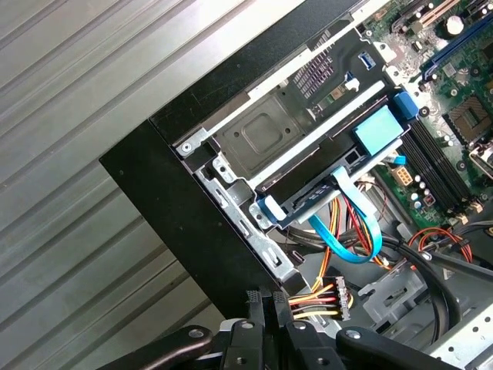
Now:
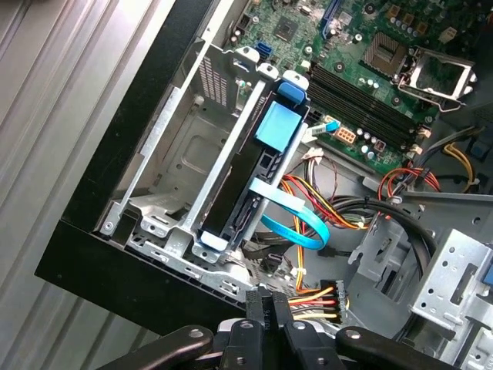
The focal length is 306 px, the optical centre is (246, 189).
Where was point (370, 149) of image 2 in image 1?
[418, 199]
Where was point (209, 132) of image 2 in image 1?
[278, 117]
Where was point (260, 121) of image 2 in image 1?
[366, 117]
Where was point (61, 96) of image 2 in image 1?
[158, 21]
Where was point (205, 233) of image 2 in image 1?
[270, 197]
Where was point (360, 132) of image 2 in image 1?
[417, 179]
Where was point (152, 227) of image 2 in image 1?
[222, 169]
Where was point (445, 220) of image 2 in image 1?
[474, 293]
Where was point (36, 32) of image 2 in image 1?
out of view
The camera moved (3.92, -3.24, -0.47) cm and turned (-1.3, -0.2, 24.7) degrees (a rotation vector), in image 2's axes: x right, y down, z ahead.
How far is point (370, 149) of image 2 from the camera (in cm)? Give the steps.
Match in image 1: (418, 199)
Lens distortion: small
Corrected for the turn = (418, 199) rotated by (1.3, 0.2, -24.7) degrees = (407, 119)
Shift in x = 407 − 370 = 37 px
Pixels from centre = 407 − 246 = 161 px
Depth = (focal length × move right − pixels from centre × move ahead) ÷ shift = (306 × 3.92 − 161 × (-0.47)) ÷ 37 = (1199.52 − (-75.67)) ÷ 37 = 1275.19 ÷ 37 = 34.5 cm
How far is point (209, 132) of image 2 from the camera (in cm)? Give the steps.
Match in image 1: (278, 117)
Lens distortion: small
Corrected for the turn = (278, 117) rotated by (1.3, 0.2, -24.7) degrees = (245, 103)
Shift in x = 245 − 209 = 36 px
Pixels from centre = 245 − 246 = -1 px
Depth = (focal length × move right − pixels from centre × move ahead) ÷ shift = (306 × 3.92 − (-1) × (-0.47)) ÷ 36 = (1199.52 − 0.47) ÷ 36 = 1199.05 ÷ 36 = 33.3 cm
